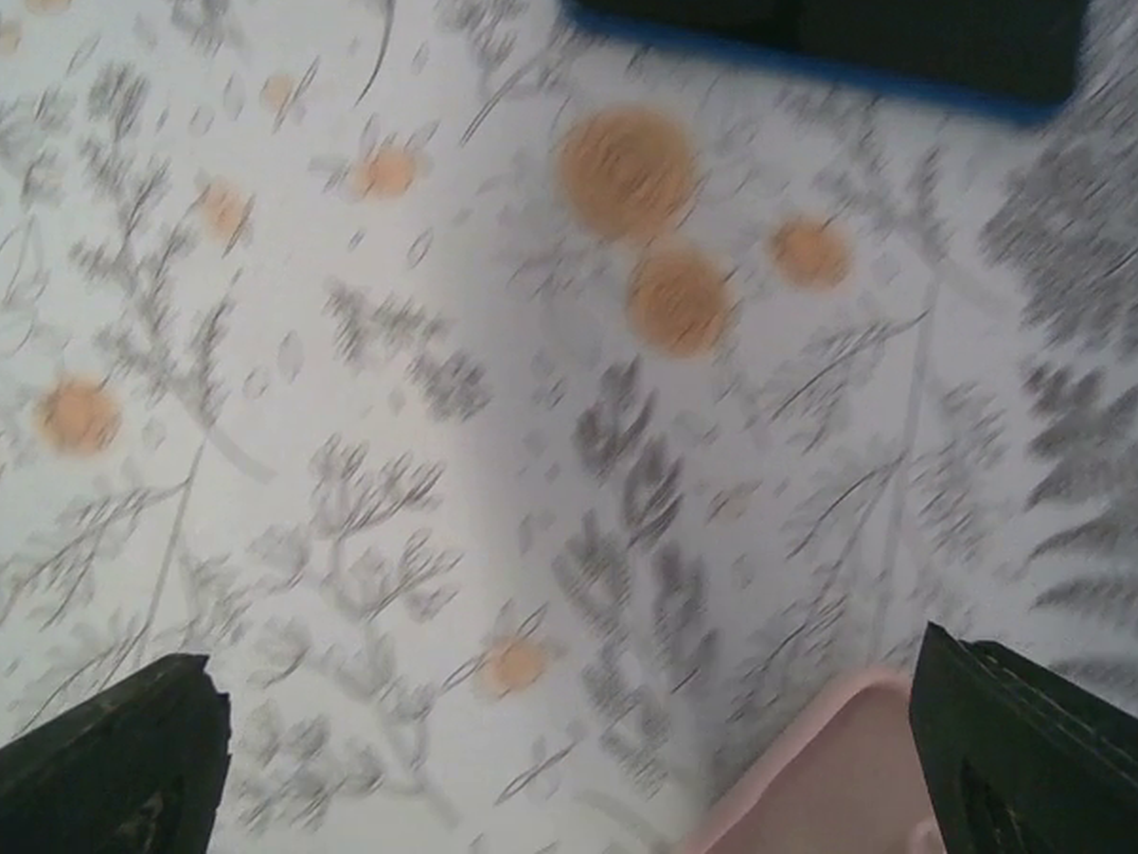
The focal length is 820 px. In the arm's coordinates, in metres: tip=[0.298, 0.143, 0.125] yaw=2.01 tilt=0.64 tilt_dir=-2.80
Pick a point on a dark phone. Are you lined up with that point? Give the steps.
Dark phone: at (934, 21)
Spot straight below the gripper: (559, 628)
Error right in the picture ≈ 0.106 m
Error up in the picture ≈ 0.164 m
Picture right, in the arm's axes = (cos(yaw), sin(yaw)) = (cos(2.01), sin(2.01)) = (-0.425, 0.905)
Picture up, in the arm's axes = (-sin(yaw), cos(yaw)) = (-0.905, -0.425)
Move = error right · picture right + error up · picture up = 0.106 · (-0.425, 0.905) + 0.164 · (-0.905, -0.425) = (-0.193, 0.026) m
New position = tip + move = (0.298, 0.143) + (-0.193, 0.026) = (0.105, 0.169) m
Length of the move = √((-0.193)² + 0.026²) = 0.195 m
Lined up (within 0.02 m)? 0.195 ≥ 0.02, so no
